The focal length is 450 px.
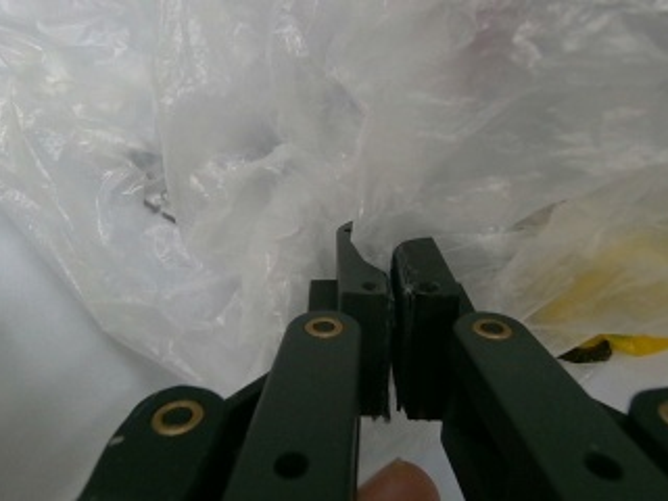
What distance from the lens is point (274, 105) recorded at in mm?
129

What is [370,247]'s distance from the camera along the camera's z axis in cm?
10.0

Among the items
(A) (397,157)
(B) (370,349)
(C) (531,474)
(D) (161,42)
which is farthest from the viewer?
(D) (161,42)

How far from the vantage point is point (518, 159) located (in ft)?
0.35

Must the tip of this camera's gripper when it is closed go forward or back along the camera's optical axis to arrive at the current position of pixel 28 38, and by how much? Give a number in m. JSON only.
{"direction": "forward", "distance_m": 0.031}

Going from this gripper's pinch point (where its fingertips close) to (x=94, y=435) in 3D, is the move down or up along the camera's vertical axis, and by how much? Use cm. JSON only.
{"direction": "down", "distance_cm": 3.2}

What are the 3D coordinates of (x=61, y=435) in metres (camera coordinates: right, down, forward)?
(-0.059, 0.040, 0.098)

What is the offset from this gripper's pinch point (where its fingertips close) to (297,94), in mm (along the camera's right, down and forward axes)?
(-20, -51, 12)

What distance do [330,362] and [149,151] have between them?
10.0cm

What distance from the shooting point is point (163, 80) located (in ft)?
0.47

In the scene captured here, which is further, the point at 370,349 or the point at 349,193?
the point at 349,193

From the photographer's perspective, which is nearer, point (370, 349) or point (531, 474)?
point (531, 474)

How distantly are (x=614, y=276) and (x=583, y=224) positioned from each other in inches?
0.55

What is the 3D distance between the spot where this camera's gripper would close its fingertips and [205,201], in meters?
0.05

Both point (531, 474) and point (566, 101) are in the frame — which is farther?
point (566, 101)

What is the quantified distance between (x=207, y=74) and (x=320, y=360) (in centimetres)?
10.8

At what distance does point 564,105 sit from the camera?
110mm

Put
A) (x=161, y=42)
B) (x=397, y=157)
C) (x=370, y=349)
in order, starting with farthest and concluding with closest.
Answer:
1. (x=161, y=42)
2. (x=397, y=157)
3. (x=370, y=349)

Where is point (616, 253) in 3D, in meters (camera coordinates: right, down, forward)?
(0.066, 0.001, 0.104)

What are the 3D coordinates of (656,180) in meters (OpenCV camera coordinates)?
(0.076, -0.017, 0.106)

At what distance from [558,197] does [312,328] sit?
0.07m

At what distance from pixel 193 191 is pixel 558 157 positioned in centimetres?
9.5

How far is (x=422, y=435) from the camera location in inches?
3.41

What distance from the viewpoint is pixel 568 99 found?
11.0cm

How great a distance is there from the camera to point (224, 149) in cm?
13.2

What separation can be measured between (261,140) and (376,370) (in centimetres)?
7.8

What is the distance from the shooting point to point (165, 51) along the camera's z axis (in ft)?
0.47
